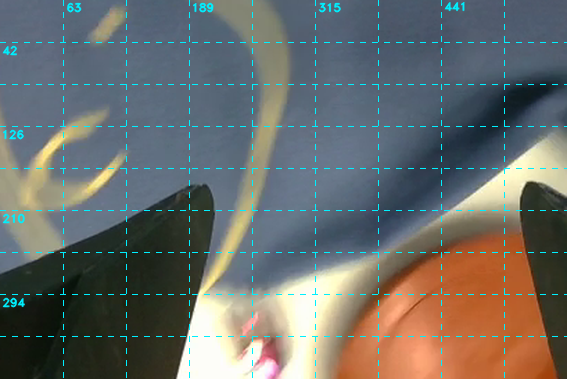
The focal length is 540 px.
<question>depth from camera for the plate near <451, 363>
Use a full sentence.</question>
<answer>In camera coordinates, the plate near <451, 363> has a depth of 30.4 centimeters.</answer>
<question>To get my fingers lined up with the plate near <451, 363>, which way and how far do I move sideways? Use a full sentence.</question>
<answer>Laterally, the plate near <451, 363> lies away from the gripper tips by 5.0 centimeters right.</answer>
